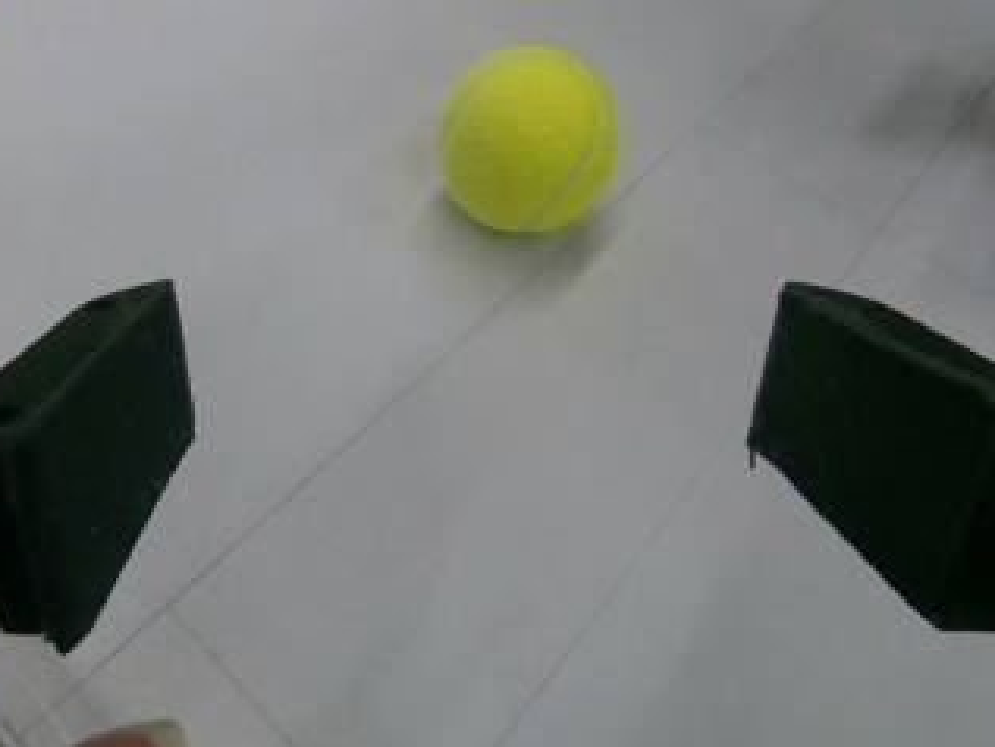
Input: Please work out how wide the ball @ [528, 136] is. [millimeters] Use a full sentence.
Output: The true width of the ball @ [528, 136] is 63 mm.
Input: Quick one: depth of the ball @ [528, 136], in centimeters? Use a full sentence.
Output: The depth of the ball @ [528, 136] is 22.6 cm.
